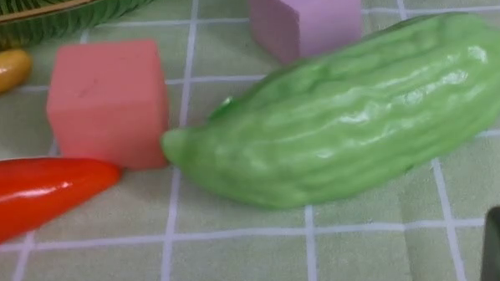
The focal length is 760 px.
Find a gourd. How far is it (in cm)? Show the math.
Location: (368, 109)
Endpoints: (320, 56), (374, 187)
Size in pixels = √((374 − 320)² + (187 − 56)²) = 142 px
True size ≈ 4.9 cm
Depth = focal length × true size ÷ size in pixels = 760 × 4.9 ÷ 142 = 26.2 cm
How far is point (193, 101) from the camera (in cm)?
31.4
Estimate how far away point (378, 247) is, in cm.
25.8
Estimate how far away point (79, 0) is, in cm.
30.3
